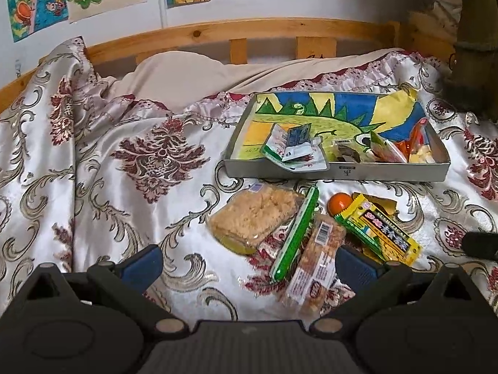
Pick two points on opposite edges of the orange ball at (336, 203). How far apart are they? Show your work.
Real span ≈ 3.5 cm
Endpoints: (327, 210), (350, 195)
Span in the image = √((350 - 327)² + (210 - 195)²) = 27 px
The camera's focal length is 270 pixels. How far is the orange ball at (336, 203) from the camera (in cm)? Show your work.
Distance = focal length · real span / span in the image = 270 · 3.5 / 27 = 35.0 cm
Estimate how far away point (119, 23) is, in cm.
61.2
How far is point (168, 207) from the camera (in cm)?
37.1
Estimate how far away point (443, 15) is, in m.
0.438
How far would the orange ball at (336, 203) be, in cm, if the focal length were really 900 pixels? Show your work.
Distance = focal length · real span / span in the image = 900 · 3.5 / 27 = 116.7 cm
